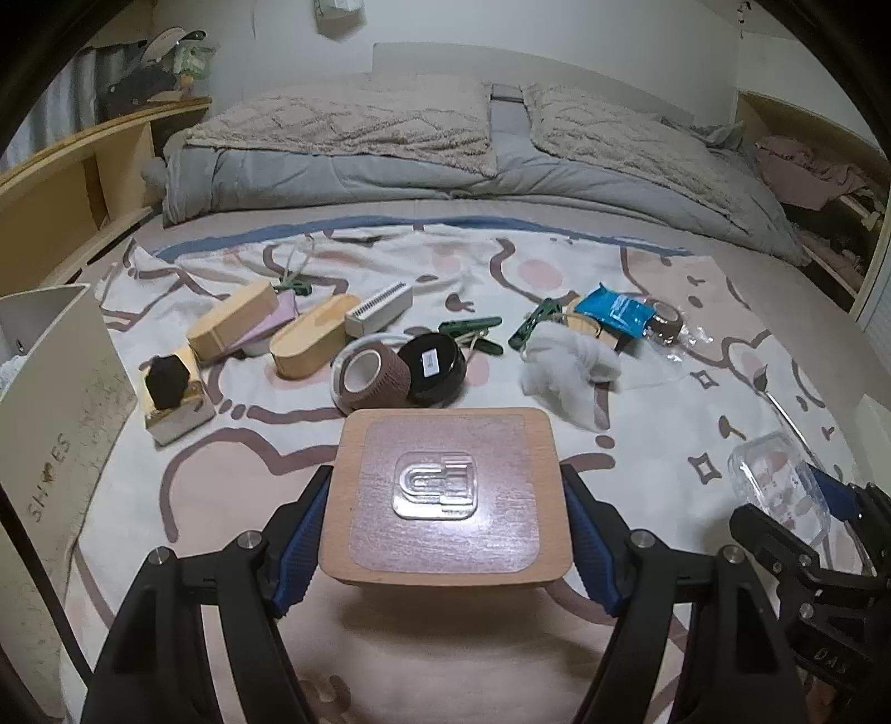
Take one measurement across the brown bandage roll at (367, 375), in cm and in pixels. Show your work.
Physical size ≈ 4.5 cm
Endpoints: (338, 377), (410, 373)
Size in pixels = √((410 - 338)² + (377 - 373)²) = 72 px
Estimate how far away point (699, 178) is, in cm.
57.0
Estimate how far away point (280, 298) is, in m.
0.283
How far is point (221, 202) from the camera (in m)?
0.523
